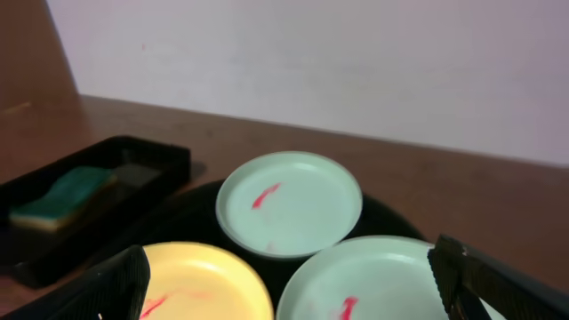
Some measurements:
To bring the green sponge and the gripper together by moving only the gripper, which way should it go in the camera view: right or left?
Left

Is the right half of the image free of the green sponge?
Yes

